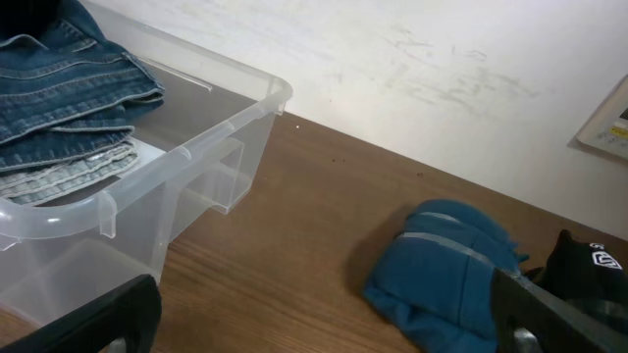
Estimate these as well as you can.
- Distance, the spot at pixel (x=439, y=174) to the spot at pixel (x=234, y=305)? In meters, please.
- 0.473 m
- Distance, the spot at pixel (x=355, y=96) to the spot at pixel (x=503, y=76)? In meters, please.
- 0.249 m
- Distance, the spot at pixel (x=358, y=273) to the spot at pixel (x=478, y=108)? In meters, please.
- 0.399 m
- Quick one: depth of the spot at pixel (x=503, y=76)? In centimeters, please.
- 52.7 cm
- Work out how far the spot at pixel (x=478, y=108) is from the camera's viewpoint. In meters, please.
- 0.559 m
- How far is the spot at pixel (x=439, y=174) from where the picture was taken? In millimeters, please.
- 605 mm
